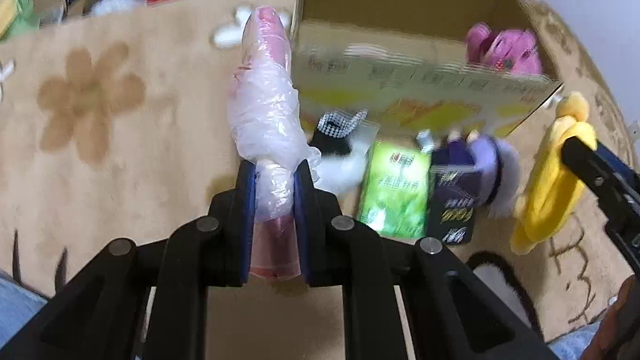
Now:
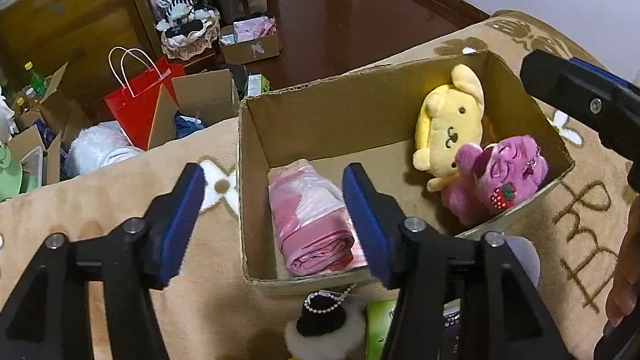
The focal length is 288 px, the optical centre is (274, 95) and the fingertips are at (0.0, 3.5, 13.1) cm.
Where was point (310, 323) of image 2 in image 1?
[320, 145]
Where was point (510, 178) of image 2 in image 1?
[510, 53]
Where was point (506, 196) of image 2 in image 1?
[506, 67]
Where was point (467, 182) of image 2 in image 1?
[474, 55]
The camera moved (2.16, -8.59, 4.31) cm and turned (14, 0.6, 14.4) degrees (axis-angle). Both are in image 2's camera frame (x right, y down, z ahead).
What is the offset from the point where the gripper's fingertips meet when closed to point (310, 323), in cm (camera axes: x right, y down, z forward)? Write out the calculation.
In image 1: (320, 145)
Lens distortion: too large to triangulate
Depth ≈ 15.7 cm
Right of the camera ≈ 2.6 cm
Down from the camera ≈ 16.4 cm
Offset = (right, down, depth) − fingertips = (2.6, 16.4, 15.7) − (0.0, 3.5, 13.1) = (2.6, 12.9, 2.6) cm
If I closed now, would that point be between the fingertips? no
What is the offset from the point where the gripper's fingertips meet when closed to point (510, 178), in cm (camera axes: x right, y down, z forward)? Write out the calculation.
In image 1: (510, 53)
Lens distortion: too large to triangulate
Depth ≈ 12.8 cm
Right of the camera ≈ 14.7 cm
Down from the camera ≈ 5.2 cm
Offset = (right, down, depth) − fingertips = (14.7, 5.2, 12.8) − (0.0, 3.5, 13.1) = (14.7, 1.7, -0.3) cm
If I closed now, would that point be between the fingertips? no
